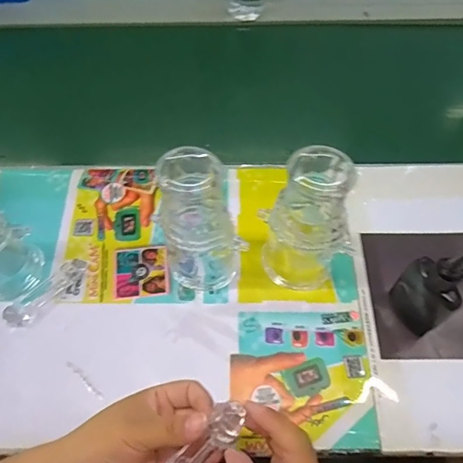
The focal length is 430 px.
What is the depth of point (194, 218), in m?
0.381
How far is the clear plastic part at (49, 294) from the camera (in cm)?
46.3
